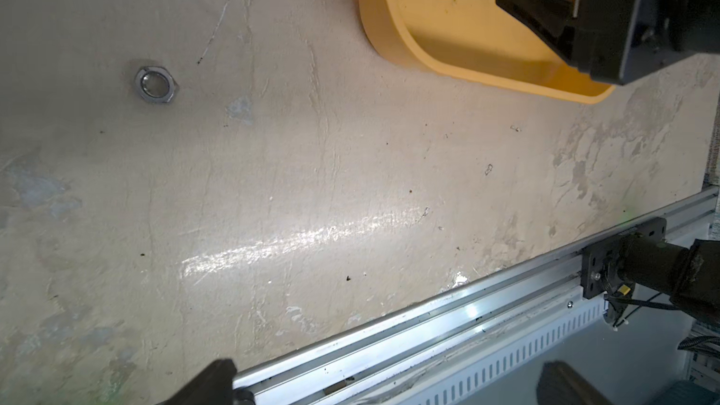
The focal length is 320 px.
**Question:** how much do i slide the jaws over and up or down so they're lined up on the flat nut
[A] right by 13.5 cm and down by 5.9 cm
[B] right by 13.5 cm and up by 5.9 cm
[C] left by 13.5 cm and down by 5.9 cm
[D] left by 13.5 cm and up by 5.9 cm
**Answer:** D

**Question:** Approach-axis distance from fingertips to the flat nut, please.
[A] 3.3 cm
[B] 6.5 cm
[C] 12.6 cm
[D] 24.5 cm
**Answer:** C

